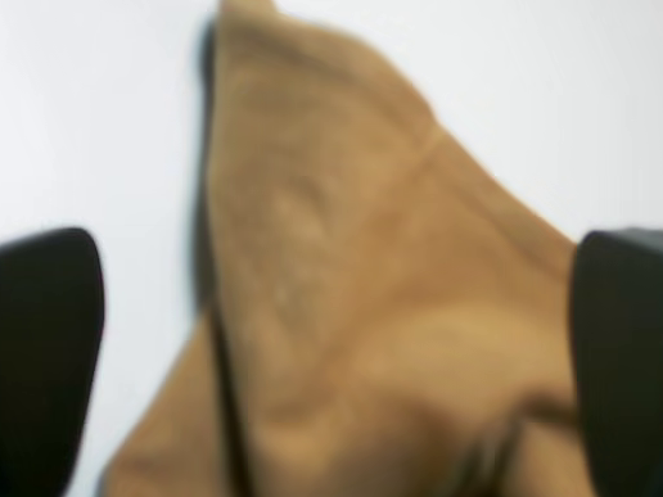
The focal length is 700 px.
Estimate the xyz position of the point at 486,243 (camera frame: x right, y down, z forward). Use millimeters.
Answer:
(50, -1, 225)

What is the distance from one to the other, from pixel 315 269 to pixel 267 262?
1.2 cm

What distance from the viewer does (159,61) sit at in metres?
0.183

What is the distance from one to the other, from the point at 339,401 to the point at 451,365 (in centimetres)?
3.9

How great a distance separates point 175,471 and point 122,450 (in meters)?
0.013

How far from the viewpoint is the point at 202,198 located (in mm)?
181

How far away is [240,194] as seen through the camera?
6.82 inches

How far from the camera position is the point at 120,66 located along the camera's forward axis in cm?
17.6

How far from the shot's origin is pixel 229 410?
167 mm

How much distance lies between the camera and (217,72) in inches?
7.22

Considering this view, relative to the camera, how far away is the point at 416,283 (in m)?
0.205

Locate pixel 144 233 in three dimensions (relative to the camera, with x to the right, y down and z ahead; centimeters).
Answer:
(-4.4, -0.3, 16.8)

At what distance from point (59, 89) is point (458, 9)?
0.154 m

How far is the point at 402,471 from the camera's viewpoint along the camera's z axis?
17.5cm

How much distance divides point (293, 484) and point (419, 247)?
8.1 cm

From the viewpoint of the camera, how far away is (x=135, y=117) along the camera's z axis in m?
0.175

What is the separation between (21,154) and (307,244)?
0.067 metres

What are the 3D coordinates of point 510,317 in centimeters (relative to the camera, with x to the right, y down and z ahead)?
(5.7, 2.3, 22.2)
